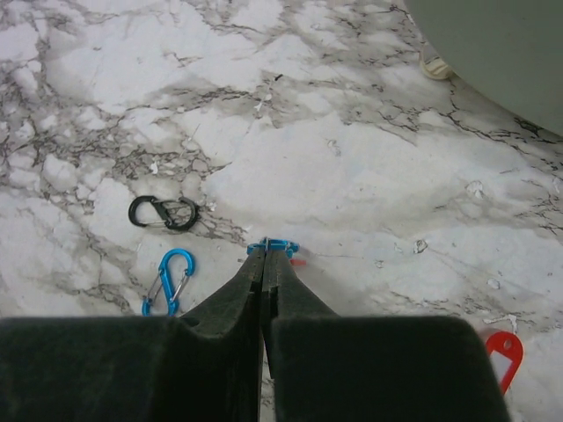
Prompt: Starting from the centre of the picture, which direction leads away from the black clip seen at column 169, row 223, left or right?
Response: right

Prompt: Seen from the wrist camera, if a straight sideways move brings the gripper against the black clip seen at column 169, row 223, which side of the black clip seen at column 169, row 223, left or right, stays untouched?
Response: left

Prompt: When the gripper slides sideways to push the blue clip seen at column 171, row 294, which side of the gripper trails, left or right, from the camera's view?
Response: right

